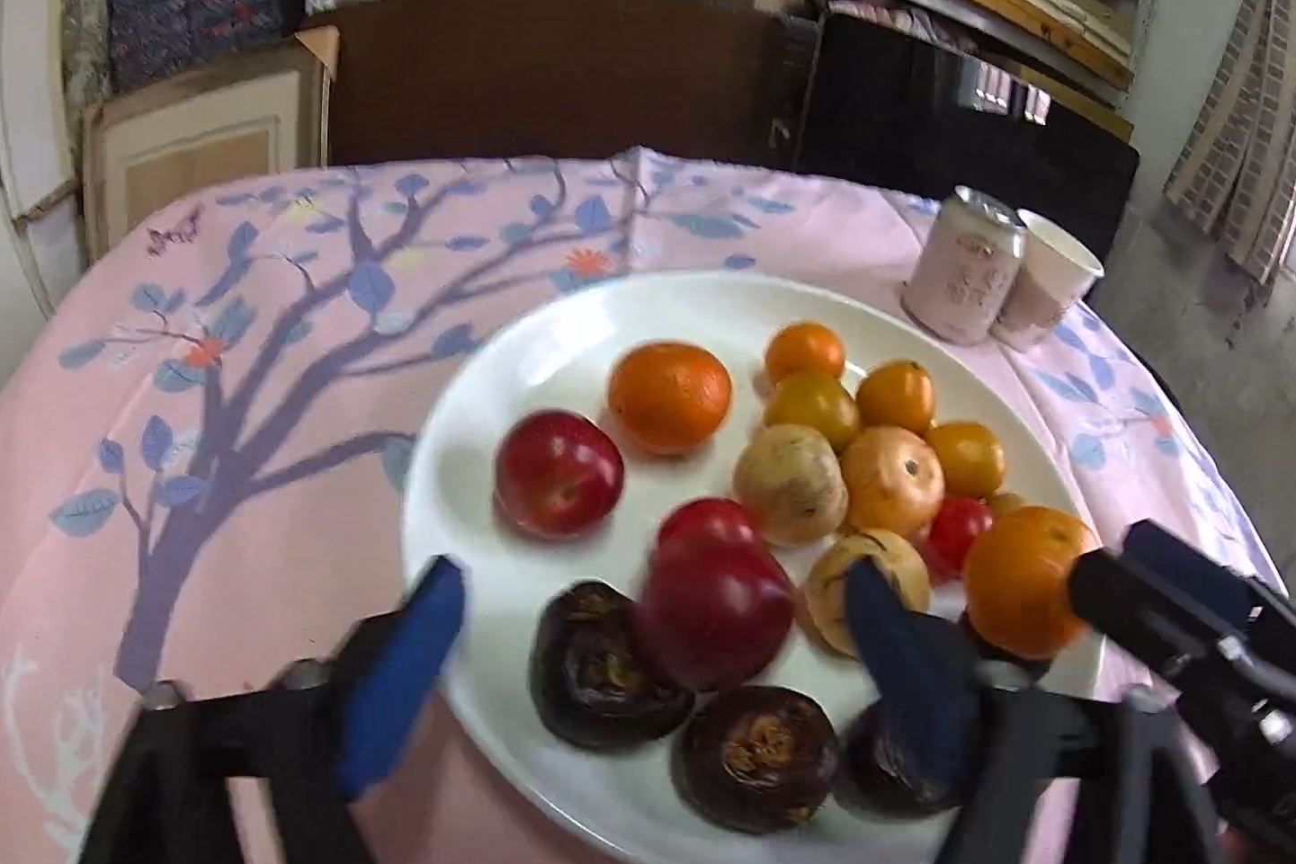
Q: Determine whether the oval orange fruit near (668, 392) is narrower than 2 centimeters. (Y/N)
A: N
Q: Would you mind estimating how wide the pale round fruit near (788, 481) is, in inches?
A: 1.3 inches
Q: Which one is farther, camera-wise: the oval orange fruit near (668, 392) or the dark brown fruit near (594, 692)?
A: The oval orange fruit
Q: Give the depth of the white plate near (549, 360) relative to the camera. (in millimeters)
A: 217 millimeters
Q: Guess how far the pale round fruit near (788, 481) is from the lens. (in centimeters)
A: 16.7 centimeters
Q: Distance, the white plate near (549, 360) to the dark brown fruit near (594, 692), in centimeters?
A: 13.4 centimeters
